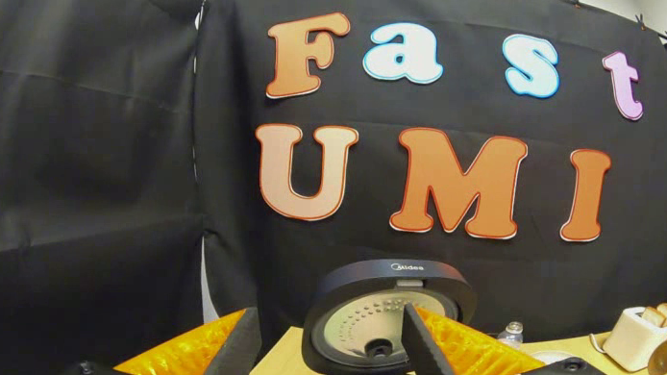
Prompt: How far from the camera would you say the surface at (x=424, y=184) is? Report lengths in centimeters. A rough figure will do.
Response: 75

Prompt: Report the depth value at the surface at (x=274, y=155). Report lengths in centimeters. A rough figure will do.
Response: 83

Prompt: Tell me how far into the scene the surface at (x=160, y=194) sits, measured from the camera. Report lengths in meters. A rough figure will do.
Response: 0.77

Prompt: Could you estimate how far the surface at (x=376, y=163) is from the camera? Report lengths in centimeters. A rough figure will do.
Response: 78

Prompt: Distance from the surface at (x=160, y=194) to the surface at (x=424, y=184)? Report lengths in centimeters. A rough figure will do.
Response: 72

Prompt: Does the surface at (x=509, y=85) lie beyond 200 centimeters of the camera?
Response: no

